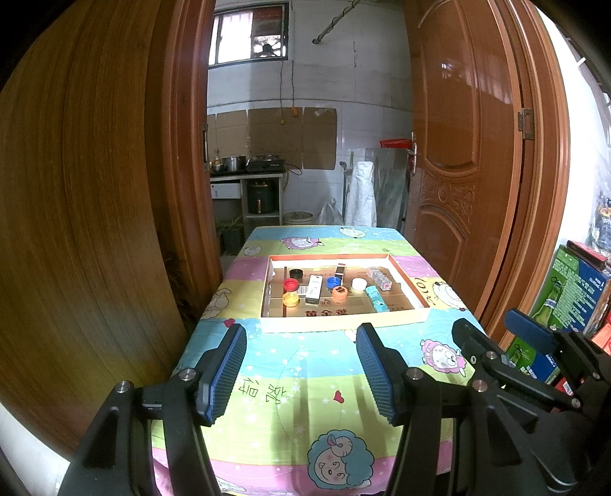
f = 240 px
Input: Camera-to-spot at (354,156) range?
Output: 2.20 meters.
Input: Is the spot at (155,281) more in the foreground than the spot at (132,145)? True or false?
Output: False.
Input: What's the camera depth reading for the spot at (261,186)?
Output: 1.91 meters.
Input: How far is the spot at (268,121) from where the picture was taken?
Output: 2.01 meters.
Input: How far would I have to move to get from the spot at (261,186) to the spot at (155,281) in a straight line?
Output: 1.79 meters.
